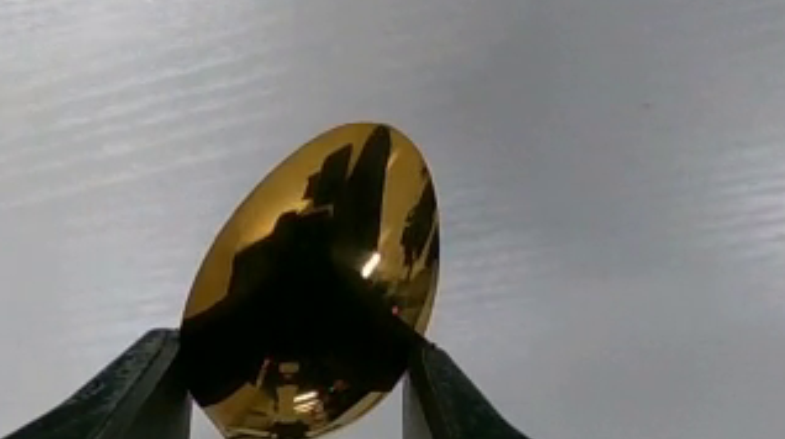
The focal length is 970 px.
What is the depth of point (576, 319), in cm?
27.1
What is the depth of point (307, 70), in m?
0.245
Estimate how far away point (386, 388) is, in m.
0.148
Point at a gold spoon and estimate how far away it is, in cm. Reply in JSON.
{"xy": [309, 309], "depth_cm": 14.2}
